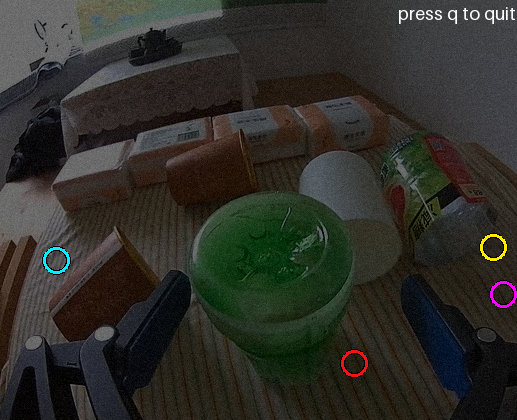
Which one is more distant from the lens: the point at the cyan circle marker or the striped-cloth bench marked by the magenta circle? That would be the point at the cyan circle marker.
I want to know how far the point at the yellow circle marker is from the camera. Around 8 in.
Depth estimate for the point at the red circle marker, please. 7 in from the camera.
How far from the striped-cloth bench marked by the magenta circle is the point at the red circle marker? About 6 in.
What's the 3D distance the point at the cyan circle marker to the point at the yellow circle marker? Somewhere around 18 in.
